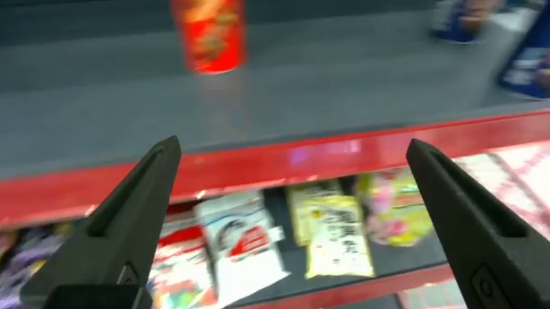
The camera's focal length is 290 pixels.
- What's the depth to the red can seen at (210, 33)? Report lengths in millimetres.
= 333
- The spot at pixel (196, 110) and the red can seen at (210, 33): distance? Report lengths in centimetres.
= 9.2
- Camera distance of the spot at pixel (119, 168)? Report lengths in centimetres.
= 25.7
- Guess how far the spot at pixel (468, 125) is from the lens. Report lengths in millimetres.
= 297
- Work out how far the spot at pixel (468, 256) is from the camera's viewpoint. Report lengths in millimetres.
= 87
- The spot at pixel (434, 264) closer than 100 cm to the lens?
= yes
